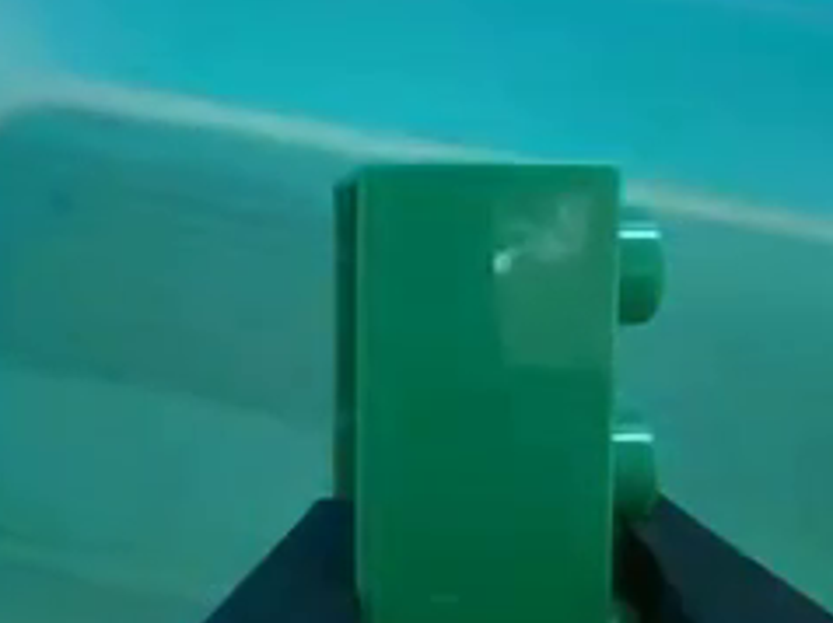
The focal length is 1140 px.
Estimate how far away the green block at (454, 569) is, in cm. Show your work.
Actual size ≈ 1.9 cm
Edge pixels: (354, 568), (609, 572)
Size in the image = √((609 − 354)² + (572 − 568)²) = 255 px
Distance from the camera = focal length × actual size / size in the image = 1140 × 1.9 / 255 = 8.5 cm
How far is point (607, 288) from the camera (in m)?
0.084
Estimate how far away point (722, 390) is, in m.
0.178
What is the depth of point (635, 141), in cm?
17.3
